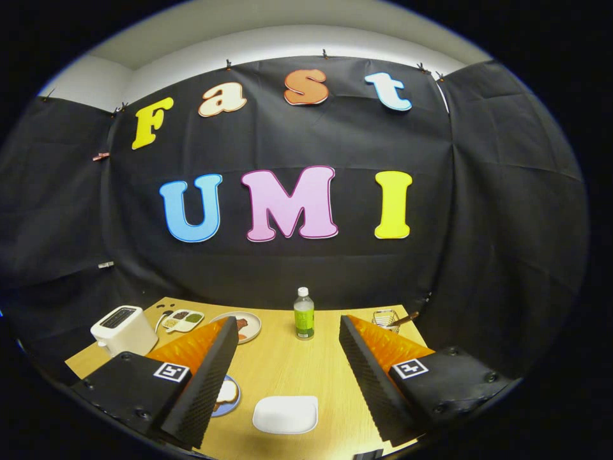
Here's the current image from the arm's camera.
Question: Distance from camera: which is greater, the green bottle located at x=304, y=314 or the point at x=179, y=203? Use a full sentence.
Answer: Between the green bottle located at x=304, y=314 and the point at x=179, y=203, the greater distance from the camera belongs to the point at x=179, y=203.

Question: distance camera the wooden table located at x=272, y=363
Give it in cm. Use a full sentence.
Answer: The distance from the camera to the wooden table located at x=272, y=363 comes out to 47.3 centimeters.

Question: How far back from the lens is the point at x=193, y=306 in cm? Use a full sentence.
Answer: The point at x=193, y=306 lies at roughly 80.0 centimeters from the camera.

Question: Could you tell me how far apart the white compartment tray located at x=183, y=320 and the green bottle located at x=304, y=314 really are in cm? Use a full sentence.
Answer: A straight line from the white compartment tray located at x=183, y=320 to the green bottle located at x=304, y=314 would be 50.1 centimeters long.

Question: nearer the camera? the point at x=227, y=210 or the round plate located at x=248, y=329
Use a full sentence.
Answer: Of the round plate located at x=248, y=329 and the point at x=227, y=210, the one nearer the lens is the round plate located at x=248, y=329.

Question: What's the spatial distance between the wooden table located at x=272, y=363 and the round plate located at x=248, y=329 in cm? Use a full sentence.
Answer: Measured in 3D, the distance from the wooden table located at x=272, y=363 to the round plate located at x=248, y=329 is 20.7 centimeters.

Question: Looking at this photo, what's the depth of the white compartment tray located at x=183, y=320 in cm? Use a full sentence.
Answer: As far as I can tell, the white compartment tray located at x=183, y=320 is 64.7 centimeters from the camera.

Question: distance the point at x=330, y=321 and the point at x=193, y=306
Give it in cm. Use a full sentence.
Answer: The point at x=330, y=321 and the point at x=193, y=306 are 61.5 centimeters apart.

